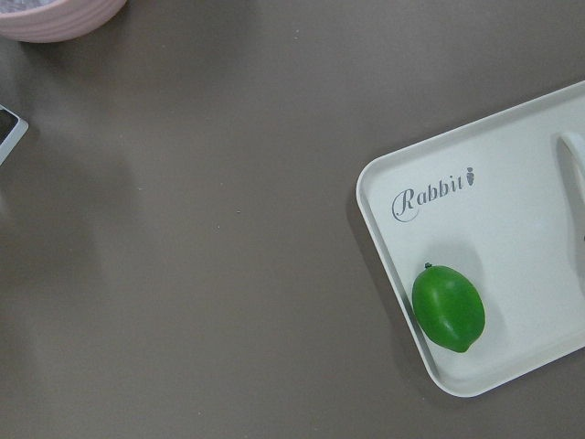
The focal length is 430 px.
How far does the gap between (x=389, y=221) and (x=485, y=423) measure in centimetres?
19.4

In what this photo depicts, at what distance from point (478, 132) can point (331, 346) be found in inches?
9.54

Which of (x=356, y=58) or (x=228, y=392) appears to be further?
(x=356, y=58)

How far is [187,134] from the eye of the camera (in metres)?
0.390

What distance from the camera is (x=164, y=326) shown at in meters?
0.366

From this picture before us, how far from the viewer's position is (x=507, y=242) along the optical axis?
391 millimetres

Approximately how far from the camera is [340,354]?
1.216 feet

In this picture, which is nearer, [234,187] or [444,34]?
[234,187]

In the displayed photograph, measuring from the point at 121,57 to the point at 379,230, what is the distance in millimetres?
289

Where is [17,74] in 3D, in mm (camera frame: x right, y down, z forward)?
(-253, -136, 389)

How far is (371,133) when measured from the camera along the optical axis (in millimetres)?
400

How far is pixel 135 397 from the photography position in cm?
35.7

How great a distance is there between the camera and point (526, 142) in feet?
1.331

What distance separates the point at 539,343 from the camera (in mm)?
381

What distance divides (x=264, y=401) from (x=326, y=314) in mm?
91

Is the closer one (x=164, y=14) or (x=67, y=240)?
(x=67, y=240)

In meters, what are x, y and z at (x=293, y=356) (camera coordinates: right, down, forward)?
(0.001, 0.116, 0.368)

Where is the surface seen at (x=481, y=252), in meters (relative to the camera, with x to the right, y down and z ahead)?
(0.172, 0.028, 0.388)

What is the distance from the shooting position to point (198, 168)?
1.268 feet

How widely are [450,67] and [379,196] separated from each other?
14.8 centimetres

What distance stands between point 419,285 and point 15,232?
351mm
